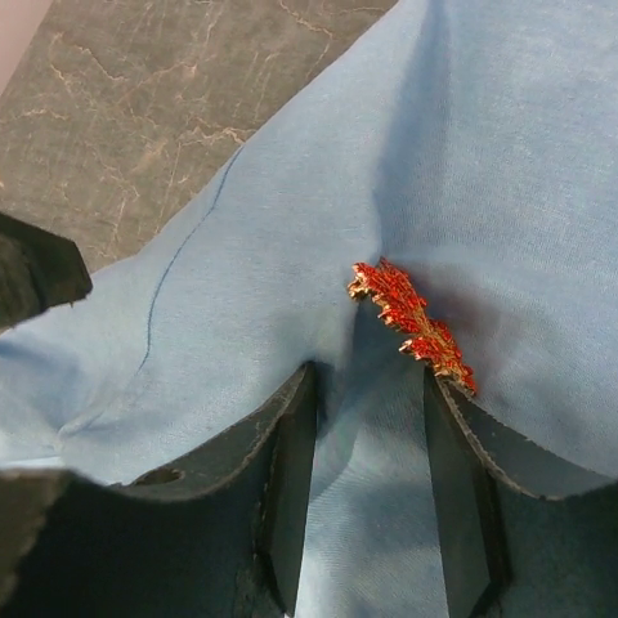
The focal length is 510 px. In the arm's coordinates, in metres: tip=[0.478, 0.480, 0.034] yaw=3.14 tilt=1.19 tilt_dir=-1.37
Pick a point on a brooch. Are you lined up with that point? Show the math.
Brooch: pixel (411, 322)
Going straight down, the gripper lands at: (375, 381)
Offset right in the picture: about 0.018 m
Offset up in the picture: about 0.013 m
Picture right, in the arm's axes = (cos(yaw), sin(yaw)) = (cos(3.14), sin(3.14)) = (-1.000, 0.002)
Picture up, in the arm's axes = (-sin(yaw), cos(yaw)) = (-0.002, -1.000)
Move = offset right * picture right + offset up * picture up = 0.018 * (-1.000, 0.002) + 0.013 * (-0.002, -1.000) = (-0.018, -0.013) m
Goal = tip + move = (0.478, 0.480) + (-0.018, -0.013) = (0.460, 0.467) m
Distance to move = sqrt((-0.018)^2 + (-0.013)^2) = 0.022 m
Lined up (within 0.02 m)? 0.022 >= 0.02, so no
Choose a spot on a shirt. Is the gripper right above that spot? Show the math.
Shirt: pixel (586, 168)
Going straight down, the gripper lands at: (375, 381)
Offset right in the picture: about 0.066 m
Offset up in the picture: about 0.054 m
Picture right, in the arm's axes = (cos(yaw), sin(yaw)) = (cos(3.14), sin(3.14)) = (-1.000, 0.002)
Picture up, in the arm's axes = (-sin(yaw), cos(yaw)) = (-0.002, -1.000)
Move = offset right * picture right + offset up * picture up = 0.066 * (-1.000, 0.002) + 0.054 * (-0.002, -1.000) = (-0.066, -0.054) m
Goal = tip + move = (0.478, 0.480) + (-0.066, -0.054) = (0.412, 0.426) m
Distance to move = sqrt((-0.066)^2 + (-0.054)^2) = 0.085 m
Lined up (within 0.02 m)? 0.085 >= 0.02, so no
